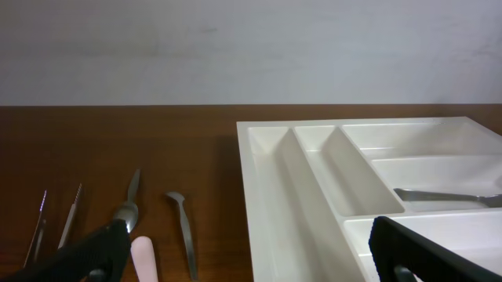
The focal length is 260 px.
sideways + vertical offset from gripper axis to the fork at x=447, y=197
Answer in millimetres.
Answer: The sideways and vertical offset from the gripper's axis to the fork at x=447, y=197 is 274 millimetres to the right and 153 millimetres down.
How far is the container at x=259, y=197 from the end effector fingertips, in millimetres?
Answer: I estimate 192 millimetres.
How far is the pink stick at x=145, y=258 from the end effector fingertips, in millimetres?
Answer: I estimate 221 millimetres.
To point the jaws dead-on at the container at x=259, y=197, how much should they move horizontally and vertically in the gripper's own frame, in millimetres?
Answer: Move 8 millimetres to the right and 109 millimetres down.
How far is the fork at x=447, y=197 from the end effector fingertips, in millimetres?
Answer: I estimate 378 millimetres.
